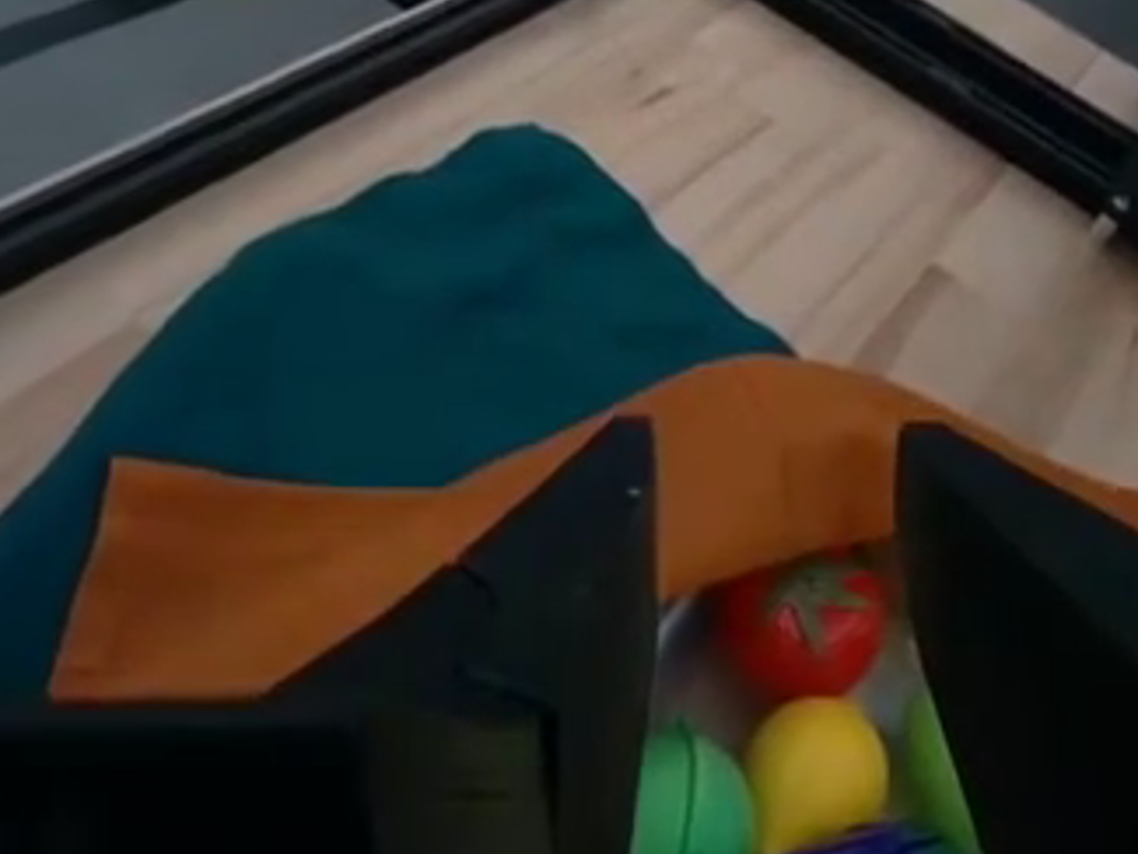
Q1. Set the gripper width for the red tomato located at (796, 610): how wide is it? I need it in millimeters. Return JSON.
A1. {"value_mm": 54}

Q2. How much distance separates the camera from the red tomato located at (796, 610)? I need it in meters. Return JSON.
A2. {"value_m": 0.357}

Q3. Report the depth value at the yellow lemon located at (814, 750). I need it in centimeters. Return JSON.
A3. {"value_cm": 33.4}

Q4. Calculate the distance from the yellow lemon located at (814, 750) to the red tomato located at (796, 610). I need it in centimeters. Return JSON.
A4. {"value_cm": 4.2}

